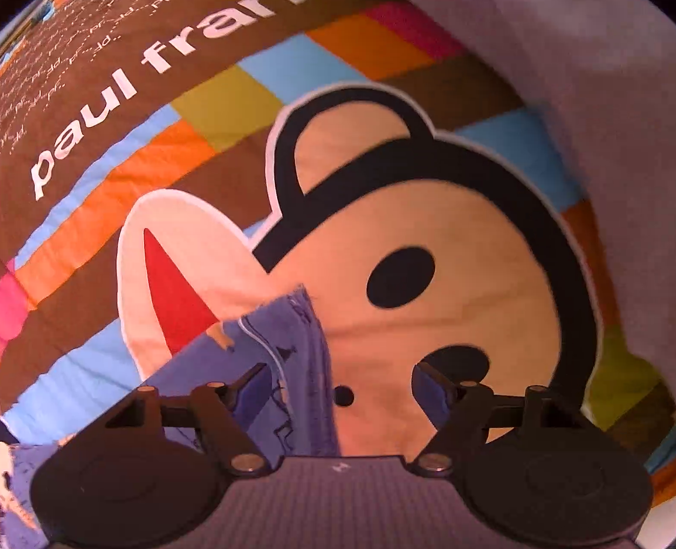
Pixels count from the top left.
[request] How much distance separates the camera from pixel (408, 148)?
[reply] 19.3 cm
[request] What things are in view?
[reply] A colorful cartoon-printed fabric, a bluish-purple patterned cloth, a plain greyish fabric and a dark gripper are in view.
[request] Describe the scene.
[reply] A dark gripper is over a brown fabric printed with a large cartoon face, colorful blocks and white lettering. A bluish-purple patterned cloth lies on top of the print at the lower left. A plain greyish fabric covers the upper right.
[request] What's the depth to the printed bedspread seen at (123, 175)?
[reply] 21.5 cm
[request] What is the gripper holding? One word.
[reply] Nothing
